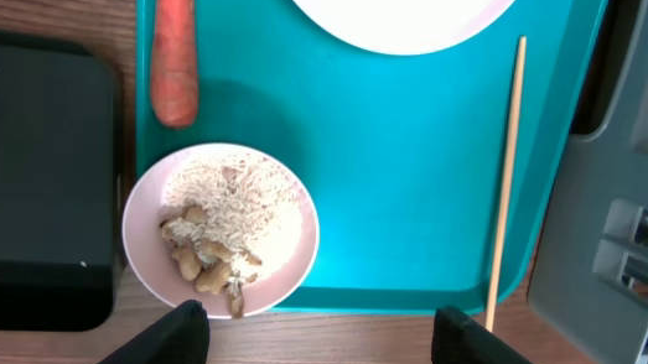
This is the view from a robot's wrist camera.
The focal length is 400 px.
I'm trying to figure out if pixel (278, 51) or pixel (322, 331) is closer to the camera. Which?
pixel (278, 51)

Would you say pixel (423, 181) lies more than 70 cm from where the camera is? True or false?
false

What's the camera-distance offset of pixel (431, 311) beyond pixel (243, 232)?
5.7 cm

What is the depth value of pixel (238, 94)?
27.0 cm

How far is pixel (248, 359) from me, looking through this camera?
34.0 cm

Distance, pixel (238, 94) to pixel (322, 331)?
20.7 cm

